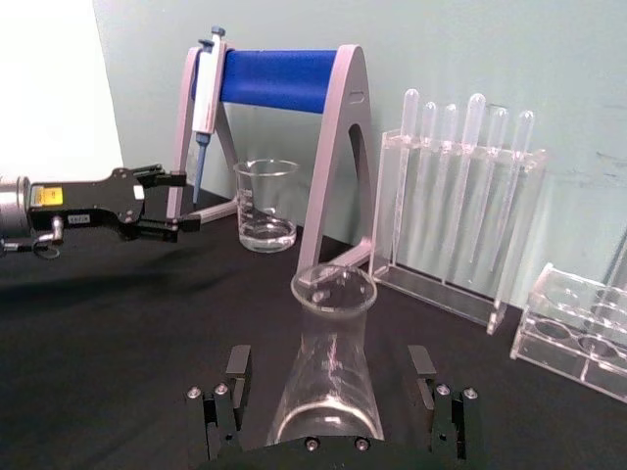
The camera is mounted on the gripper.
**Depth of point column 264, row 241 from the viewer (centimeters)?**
That's 55.3 cm.

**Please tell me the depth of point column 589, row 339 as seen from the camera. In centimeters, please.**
I'd say 36.3 cm.

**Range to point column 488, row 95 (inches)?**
15.8 in or so.

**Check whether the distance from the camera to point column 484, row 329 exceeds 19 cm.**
yes

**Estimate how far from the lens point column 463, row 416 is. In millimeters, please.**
Looks like 129 mm.

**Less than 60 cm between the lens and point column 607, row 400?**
yes

